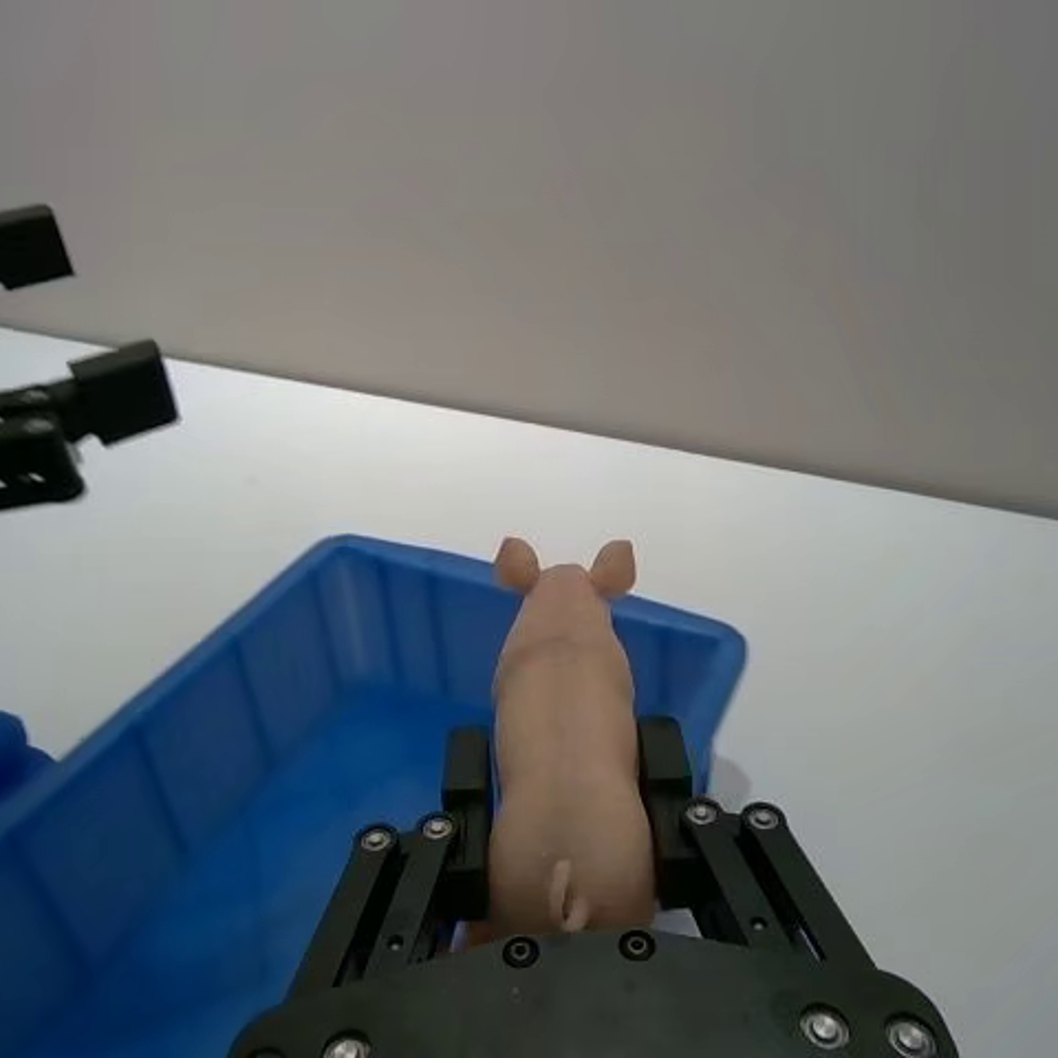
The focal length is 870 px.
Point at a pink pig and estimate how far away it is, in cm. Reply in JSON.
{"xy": [569, 849], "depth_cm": 13.6}
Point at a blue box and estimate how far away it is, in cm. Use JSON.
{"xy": [137, 902], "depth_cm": 28.7}
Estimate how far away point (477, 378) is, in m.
0.620
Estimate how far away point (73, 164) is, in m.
0.671
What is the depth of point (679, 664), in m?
0.312
